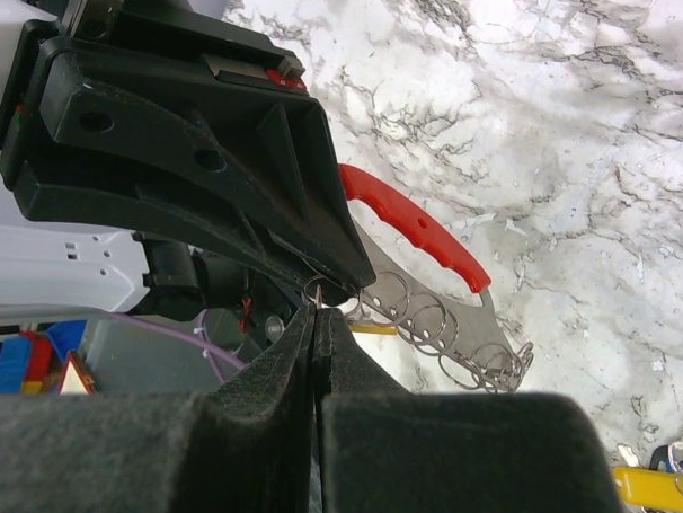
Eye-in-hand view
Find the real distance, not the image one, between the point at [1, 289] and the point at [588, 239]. 43.0 centimetres
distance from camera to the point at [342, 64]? 45.2 centimetres
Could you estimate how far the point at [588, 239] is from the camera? 30.6 centimetres
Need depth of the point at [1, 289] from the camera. 32.9 centimetres
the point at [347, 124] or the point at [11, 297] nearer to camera the point at [11, 297]
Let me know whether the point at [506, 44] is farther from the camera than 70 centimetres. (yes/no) no
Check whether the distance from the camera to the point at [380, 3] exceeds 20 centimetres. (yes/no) yes
